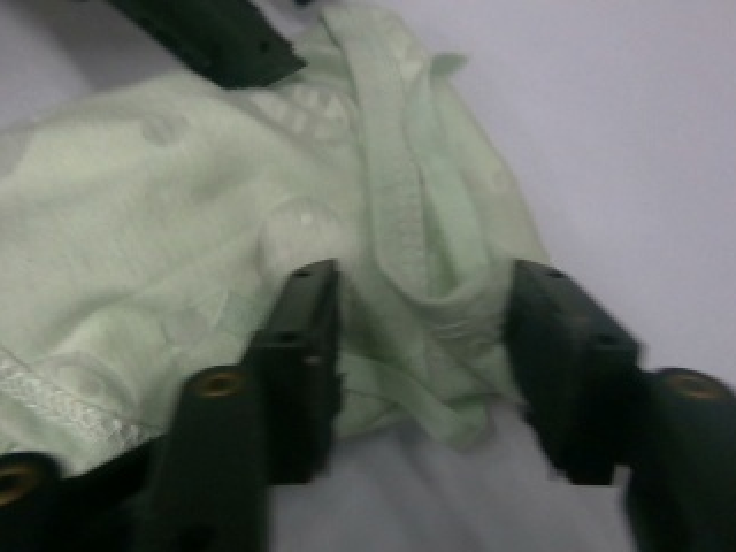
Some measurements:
Distance (the garment at (127, 286), the surface at (40, 415)): 24 mm
front-most of the surface at (88, 461), the surface at (205, 113): the surface at (88, 461)
d(the surface at (88, 461), the surface at (709, 385)): 88 mm
